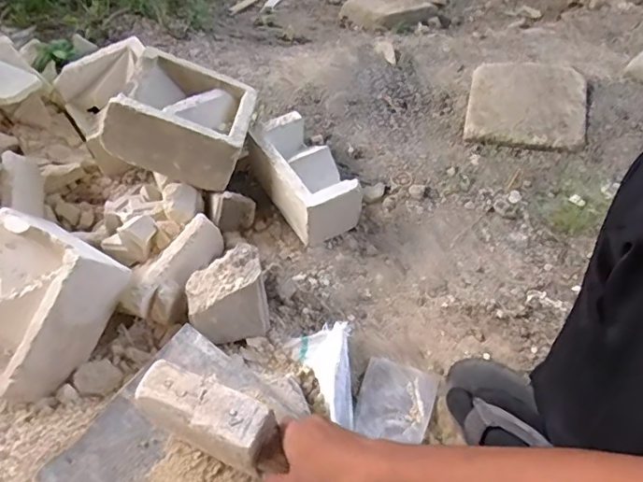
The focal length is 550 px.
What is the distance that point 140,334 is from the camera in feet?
2.595

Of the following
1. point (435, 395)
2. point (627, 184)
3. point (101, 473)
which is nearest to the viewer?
point (627, 184)

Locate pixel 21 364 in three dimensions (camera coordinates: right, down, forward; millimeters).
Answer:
(-368, 152, 676)

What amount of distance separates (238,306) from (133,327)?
167 millimetres

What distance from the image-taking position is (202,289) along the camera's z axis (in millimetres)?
756

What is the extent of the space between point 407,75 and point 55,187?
2.325 feet

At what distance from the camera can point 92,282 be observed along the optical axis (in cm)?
71.1

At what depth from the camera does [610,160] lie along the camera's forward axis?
924 mm

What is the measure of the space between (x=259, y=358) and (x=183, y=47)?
0.742m

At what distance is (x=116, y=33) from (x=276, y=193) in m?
0.613

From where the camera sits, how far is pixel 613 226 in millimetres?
424

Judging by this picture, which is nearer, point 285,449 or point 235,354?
point 285,449

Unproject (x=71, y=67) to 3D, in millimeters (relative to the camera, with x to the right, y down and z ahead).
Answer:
(-463, -321, 1023)

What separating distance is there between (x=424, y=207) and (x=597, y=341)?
1.598ft

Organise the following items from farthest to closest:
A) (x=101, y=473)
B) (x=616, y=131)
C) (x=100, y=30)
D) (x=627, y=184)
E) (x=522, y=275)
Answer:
(x=100, y=30) > (x=616, y=131) > (x=522, y=275) > (x=101, y=473) > (x=627, y=184)

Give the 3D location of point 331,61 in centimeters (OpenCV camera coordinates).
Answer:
(2.1, -37.7, 115.8)

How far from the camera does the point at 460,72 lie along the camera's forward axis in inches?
43.65

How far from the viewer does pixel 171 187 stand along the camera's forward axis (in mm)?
873

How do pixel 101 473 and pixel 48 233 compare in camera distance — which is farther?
pixel 48 233

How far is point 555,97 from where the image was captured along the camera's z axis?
97.7 cm

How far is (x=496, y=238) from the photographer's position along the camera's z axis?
34.47 inches

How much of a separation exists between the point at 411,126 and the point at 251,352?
1.728ft

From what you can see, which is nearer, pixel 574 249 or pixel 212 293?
pixel 212 293
